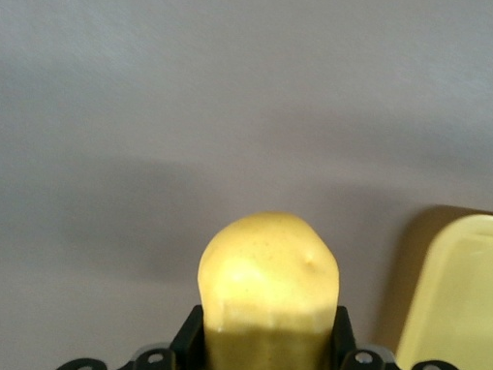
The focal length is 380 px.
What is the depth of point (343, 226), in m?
0.29
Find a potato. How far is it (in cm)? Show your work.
Pixel: (266, 298)
Opposite edges: (202, 320), (334, 320)
Size in the image = 334 - 202 = 132 px
True size ≈ 4.9 cm
Depth = focal length * true size / size in the image = 380 * 4.9 / 132 = 14.1 cm
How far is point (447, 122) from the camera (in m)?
0.27
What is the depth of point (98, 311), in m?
0.30
